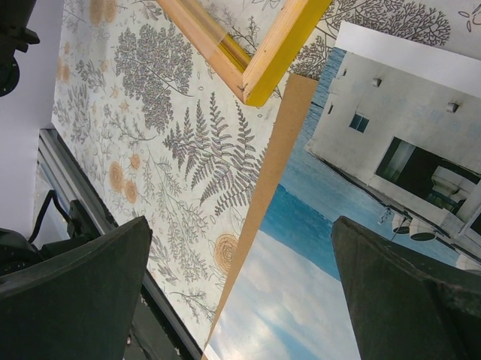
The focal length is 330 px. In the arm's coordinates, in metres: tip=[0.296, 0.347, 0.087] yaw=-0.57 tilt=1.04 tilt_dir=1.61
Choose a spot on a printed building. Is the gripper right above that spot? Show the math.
Printed building: at (448, 155)
Going straight down, the gripper lands at: (327, 204)
Gap right in the picture ≈ 0.065 m
Gap up in the picture ≈ 0.030 m
Picture right, in the arm's axes = (cos(yaw), sin(yaw)) = (cos(-0.57), sin(-0.57)) = (0.842, -0.540)
Picture up, in the arm's axes = (-sin(yaw), cos(yaw)) = (0.540, 0.842)
Move = gap right × picture right + gap up × picture up = 0.065 × (0.842, -0.540) + 0.030 × (0.540, 0.842) = (0.071, -0.010) m
Goal = tip + move = (0.296, 0.347) + (0.071, -0.010) = (0.367, 0.337) m
Length of the move = √(0.071² + (-0.010)²) = 0.072 m
Lined up (within 0.02 m)? 0.072 ≥ 0.02, so no
